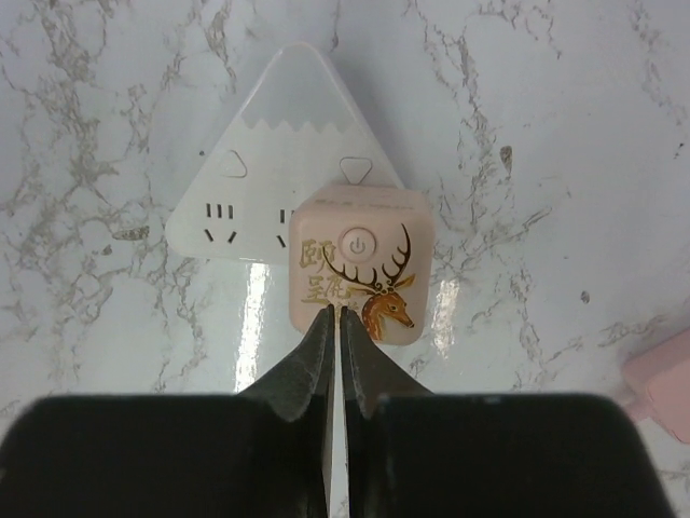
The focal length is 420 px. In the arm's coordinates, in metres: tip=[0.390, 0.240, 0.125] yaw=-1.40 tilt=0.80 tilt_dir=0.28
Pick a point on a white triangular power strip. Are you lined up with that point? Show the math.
White triangular power strip: at (300, 137)
Going straight down, the gripper lands at: (344, 307)
Error right in the image ≈ -0.028 m
Error up in the image ≈ 0.078 m
Image right, in the arm's axes = (cos(yaw), sin(yaw)) = (cos(-1.40), sin(-1.40)) = (0.170, -0.985)
Image up, in the arm's axes = (-sin(yaw), cos(yaw)) = (0.985, 0.170)
Move = error right × image right + error up × image up = -0.028 × (0.170, -0.985) + 0.078 × (0.985, 0.170) = (0.072, 0.041) m
Target = tip + move = (0.390, 0.240) + (0.072, 0.041) = (0.462, 0.281) m
Distance to move = √(0.072² + 0.041²) = 0.083 m
Lined up (within 0.02 m)? 0.083 ≥ 0.02, so no
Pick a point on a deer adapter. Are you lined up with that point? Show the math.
Deer adapter: at (360, 240)
Going straight down, the gripper lands at: (344, 307)
Error right in the image ≈ 0.007 m
Error up in the image ≈ 0.027 m
Image right, in the arm's axes = (cos(yaw), sin(yaw)) = (cos(-1.40), sin(-1.40)) = (0.170, -0.985)
Image up, in the arm's axes = (-sin(yaw), cos(yaw)) = (0.985, 0.170)
Move = error right × image right + error up × image up = 0.007 × (0.170, -0.985) + 0.027 × (0.985, 0.170) = (0.028, -0.002) m
Target = tip + move = (0.390, 0.240) + (0.028, -0.002) = (0.418, 0.238) m
Distance to move = √(0.028² + (-0.002)²) = 0.028 m
Lined up (within 0.02 m)? 0.028 ≥ 0.02, so no
